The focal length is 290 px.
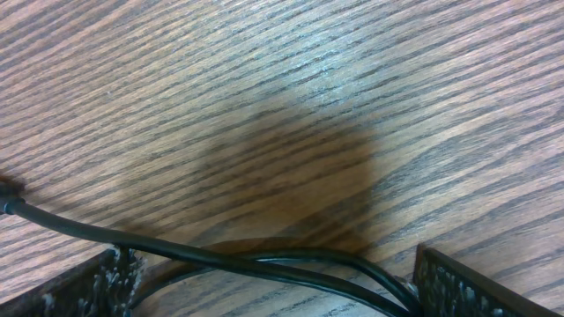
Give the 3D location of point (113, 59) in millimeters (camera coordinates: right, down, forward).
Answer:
(-61, -36, 104)

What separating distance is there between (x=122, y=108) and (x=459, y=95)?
118 millimetres

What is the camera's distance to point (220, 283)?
105 mm

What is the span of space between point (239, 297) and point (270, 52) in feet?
0.29

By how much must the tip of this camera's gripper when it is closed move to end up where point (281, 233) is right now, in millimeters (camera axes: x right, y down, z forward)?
(1, -8, 7)

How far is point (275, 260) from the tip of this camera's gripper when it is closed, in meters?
0.007

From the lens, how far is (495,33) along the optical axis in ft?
0.30

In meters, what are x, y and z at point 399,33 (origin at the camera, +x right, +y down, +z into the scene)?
(0.040, -0.041, 0.094)

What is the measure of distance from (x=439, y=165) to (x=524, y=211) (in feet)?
0.10

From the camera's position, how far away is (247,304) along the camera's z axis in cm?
10.5

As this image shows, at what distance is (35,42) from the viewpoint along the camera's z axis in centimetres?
10.6

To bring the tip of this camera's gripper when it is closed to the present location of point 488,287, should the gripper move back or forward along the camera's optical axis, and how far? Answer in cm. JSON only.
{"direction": "back", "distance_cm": 2.8}

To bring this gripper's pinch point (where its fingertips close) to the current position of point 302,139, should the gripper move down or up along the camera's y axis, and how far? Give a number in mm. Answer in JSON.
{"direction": "up", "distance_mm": 41}

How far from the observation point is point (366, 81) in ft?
0.32

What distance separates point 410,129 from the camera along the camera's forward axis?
96 millimetres

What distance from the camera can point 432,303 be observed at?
0.281 ft

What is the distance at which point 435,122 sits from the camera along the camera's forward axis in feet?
0.31

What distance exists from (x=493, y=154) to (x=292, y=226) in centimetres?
7.2

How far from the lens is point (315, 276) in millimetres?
100

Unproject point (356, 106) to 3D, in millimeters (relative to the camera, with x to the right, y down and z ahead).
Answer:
(26, -17, 97)

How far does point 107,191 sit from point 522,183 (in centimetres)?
14.6

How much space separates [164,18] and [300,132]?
0.06 metres
